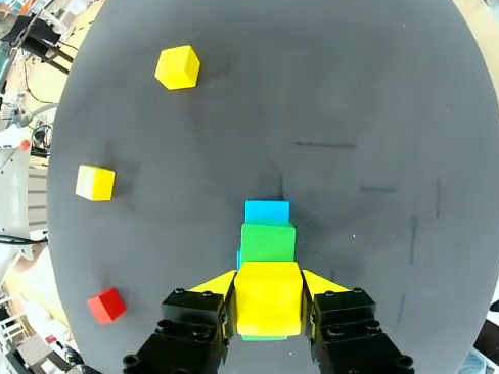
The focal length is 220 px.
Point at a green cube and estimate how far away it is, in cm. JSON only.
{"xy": [264, 243], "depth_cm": 11.6}
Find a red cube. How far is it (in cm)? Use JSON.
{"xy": [107, 307], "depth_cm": 14.9}
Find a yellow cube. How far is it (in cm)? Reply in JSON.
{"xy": [96, 181], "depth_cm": 14.8}
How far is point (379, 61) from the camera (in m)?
0.172
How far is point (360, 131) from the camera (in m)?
0.173
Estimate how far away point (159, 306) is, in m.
0.174
